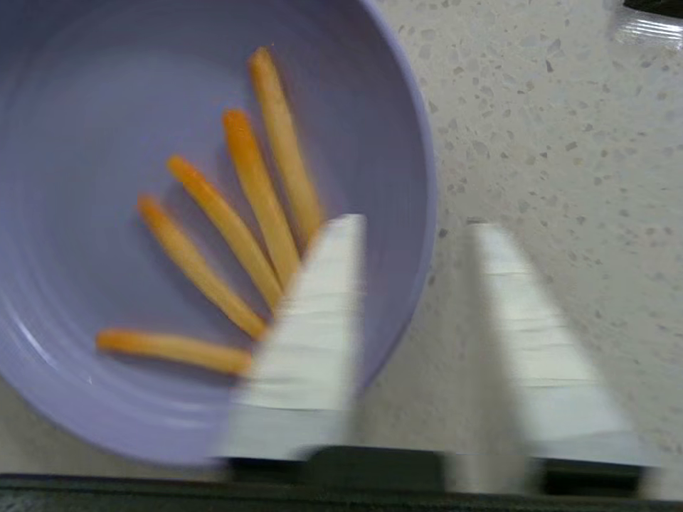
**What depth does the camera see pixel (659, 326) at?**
approximately 162 millimetres

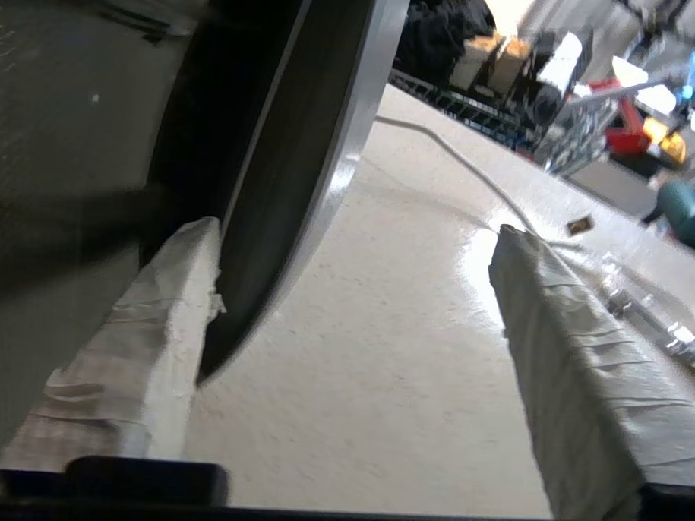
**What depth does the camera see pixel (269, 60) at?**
approximately 129 millimetres

